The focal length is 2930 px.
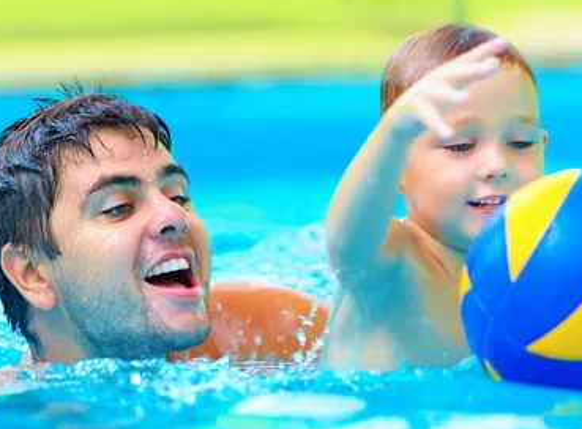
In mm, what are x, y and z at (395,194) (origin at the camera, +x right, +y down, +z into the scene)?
(184, -35, 5188)

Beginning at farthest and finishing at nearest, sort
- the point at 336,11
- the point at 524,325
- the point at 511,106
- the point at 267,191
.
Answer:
the point at 336,11 > the point at 267,191 > the point at 511,106 > the point at 524,325

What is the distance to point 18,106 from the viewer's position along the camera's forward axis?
42.8 feet

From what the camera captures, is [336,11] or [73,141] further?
[336,11]

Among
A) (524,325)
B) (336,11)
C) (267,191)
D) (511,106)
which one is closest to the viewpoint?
(524,325)

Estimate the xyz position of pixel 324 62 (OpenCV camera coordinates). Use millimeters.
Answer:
(154, -708, 13661)

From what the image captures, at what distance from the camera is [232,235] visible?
10543 mm

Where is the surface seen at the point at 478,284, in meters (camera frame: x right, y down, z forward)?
(0.33, 0.12, 5.11)

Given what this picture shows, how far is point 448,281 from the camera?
19.7 feet

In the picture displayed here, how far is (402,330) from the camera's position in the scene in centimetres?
587

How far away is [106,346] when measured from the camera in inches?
244

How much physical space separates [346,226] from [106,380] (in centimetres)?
102

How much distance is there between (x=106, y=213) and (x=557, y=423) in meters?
1.28

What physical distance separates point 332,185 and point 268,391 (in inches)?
266

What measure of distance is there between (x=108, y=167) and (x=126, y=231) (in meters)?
0.18

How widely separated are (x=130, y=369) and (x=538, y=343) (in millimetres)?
1435

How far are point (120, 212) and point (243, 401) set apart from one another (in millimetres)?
569

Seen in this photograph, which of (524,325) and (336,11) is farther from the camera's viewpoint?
(336,11)

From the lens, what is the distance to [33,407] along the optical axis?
19.0 feet

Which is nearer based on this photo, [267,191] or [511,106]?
[511,106]

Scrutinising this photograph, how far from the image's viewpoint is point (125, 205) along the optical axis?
6.04m

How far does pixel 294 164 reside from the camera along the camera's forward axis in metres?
13.0

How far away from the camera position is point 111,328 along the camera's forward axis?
20.0 feet
